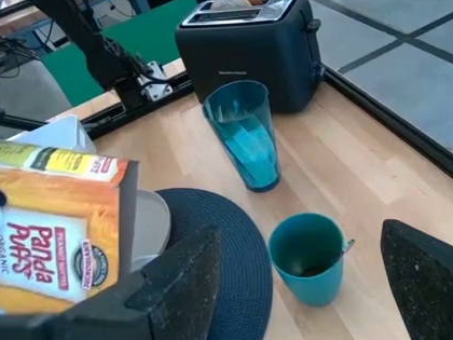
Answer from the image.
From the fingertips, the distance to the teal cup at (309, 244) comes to thirty-one centimetres.
